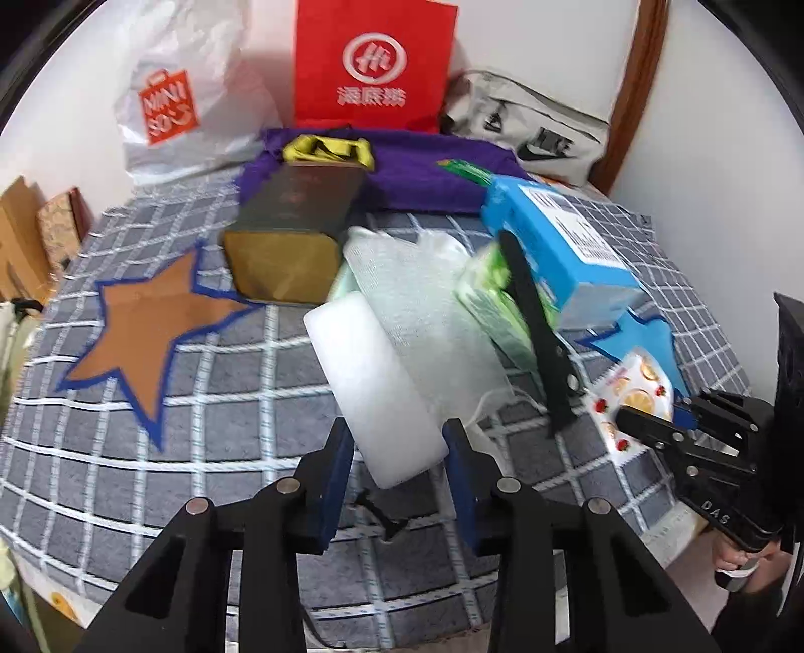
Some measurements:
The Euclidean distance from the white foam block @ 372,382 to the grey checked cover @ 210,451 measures ten centimetres.
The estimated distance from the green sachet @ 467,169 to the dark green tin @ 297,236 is thirty-three centimetres.
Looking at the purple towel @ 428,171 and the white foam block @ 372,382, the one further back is the purple towel.
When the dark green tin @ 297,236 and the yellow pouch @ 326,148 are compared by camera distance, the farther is the yellow pouch.
